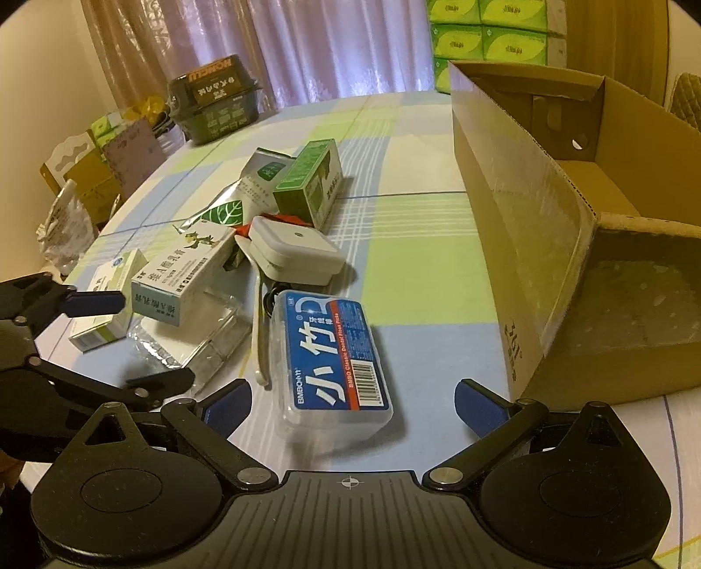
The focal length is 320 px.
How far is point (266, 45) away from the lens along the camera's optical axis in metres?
1.123

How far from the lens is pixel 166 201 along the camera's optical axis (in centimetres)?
45.5

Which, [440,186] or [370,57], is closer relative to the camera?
[440,186]

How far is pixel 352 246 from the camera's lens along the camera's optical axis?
285 mm

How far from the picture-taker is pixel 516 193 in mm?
136

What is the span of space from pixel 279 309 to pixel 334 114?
53.3cm

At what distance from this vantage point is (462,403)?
12.7 centimetres

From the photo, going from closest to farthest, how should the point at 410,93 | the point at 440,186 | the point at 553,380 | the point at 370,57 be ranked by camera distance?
the point at 553,380, the point at 440,186, the point at 410,93, the point at 370,57

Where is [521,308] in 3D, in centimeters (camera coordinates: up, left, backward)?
(-0.3, -8.5, -14.7)

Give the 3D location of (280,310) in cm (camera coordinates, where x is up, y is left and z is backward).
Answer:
(-0.4, 3.7, -17.7)

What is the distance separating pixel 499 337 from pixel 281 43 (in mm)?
1584

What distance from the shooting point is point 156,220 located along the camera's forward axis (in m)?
0.417

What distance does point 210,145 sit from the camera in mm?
593

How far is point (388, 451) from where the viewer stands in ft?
0.538

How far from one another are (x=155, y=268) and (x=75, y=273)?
1.183ft

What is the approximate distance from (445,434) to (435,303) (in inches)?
3.77

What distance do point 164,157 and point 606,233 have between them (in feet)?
5.437

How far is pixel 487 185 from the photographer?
0.654 ft

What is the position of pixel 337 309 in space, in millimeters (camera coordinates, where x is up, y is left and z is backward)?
(-3, 7, -189)

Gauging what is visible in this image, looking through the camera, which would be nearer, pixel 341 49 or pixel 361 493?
pixel 361 493

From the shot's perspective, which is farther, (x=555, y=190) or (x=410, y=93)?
(x=410, y=93)

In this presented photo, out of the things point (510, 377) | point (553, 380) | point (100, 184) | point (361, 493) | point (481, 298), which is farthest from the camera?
point (100, 184)

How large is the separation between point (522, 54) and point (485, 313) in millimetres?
493
